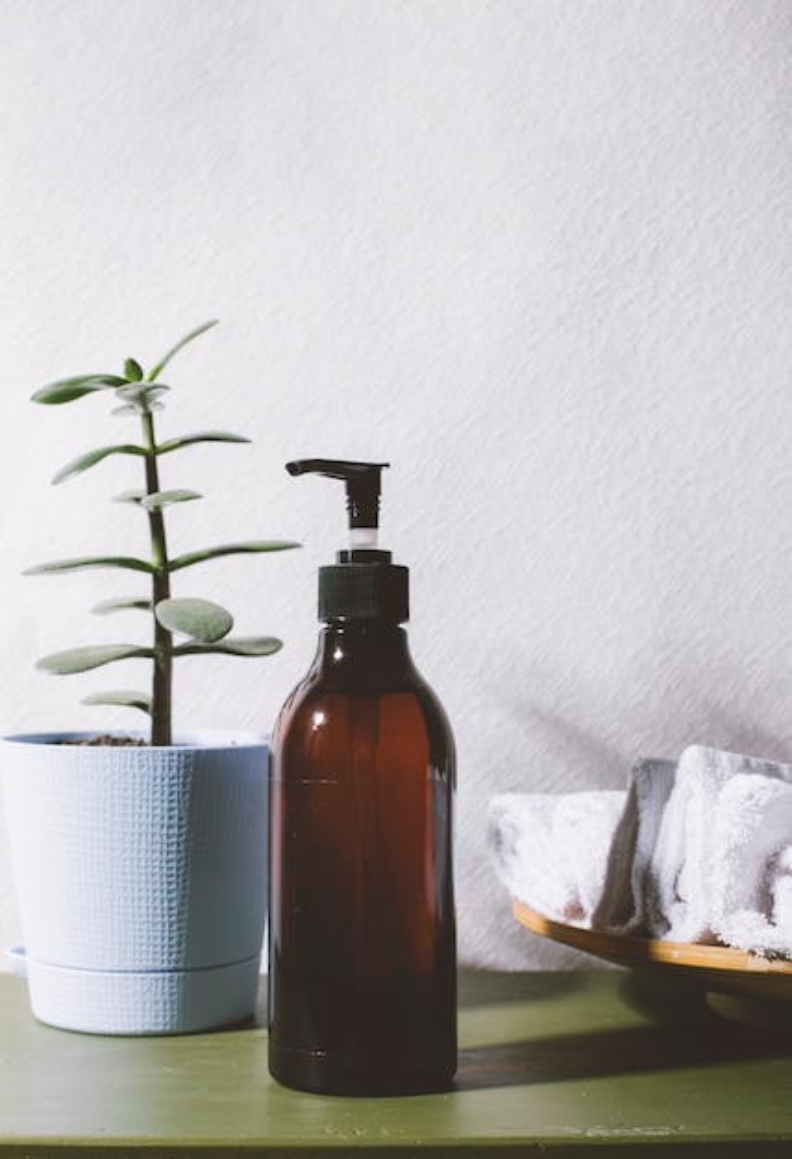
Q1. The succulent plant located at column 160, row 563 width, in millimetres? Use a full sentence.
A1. The real width of the succulent plant located at column 160, row 563 is roughly 96 millimetres.

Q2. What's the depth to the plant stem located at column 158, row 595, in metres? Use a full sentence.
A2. From the viewpoint of this photo, the plant stem located at column 158, row 595 is 0.728 metres away.

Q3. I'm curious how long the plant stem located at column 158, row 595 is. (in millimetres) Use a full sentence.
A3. Based on the photo, the length of the plant stem located at column 158, row 595 is estimated at 122 millimetres.

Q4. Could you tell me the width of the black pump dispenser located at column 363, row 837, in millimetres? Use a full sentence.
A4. To grasp the black pump dispenser located at column 363, row 837, the gripper must open about 58 millimetres.

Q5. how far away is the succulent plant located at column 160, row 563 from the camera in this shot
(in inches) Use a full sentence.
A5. The succulent plant located at column 160, row 563 has a depth from the camera of 28.8 inches.

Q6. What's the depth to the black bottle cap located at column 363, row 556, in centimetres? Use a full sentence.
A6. Measured from the camera, the black bottle cap located at column 363, row 556 is 66.0 centimetres away.

